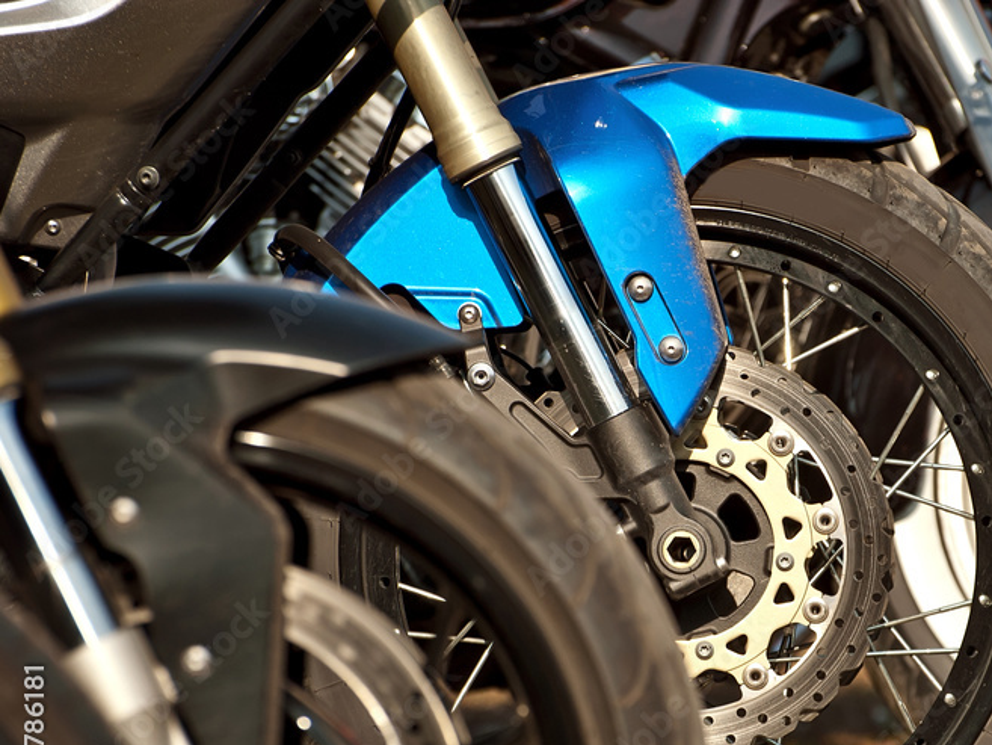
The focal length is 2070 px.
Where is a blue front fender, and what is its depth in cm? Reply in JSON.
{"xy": [610, 200], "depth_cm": 154.6}
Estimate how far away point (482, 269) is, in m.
1.568
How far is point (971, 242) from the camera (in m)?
1.604
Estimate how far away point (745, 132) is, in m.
1.589
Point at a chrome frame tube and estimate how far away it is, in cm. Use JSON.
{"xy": [551, 295], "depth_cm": 149.8}
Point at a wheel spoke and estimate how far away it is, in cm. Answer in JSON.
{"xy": [920, 615], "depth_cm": 170.5}
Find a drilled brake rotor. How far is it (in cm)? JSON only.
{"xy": [781, 552], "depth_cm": 157.0}
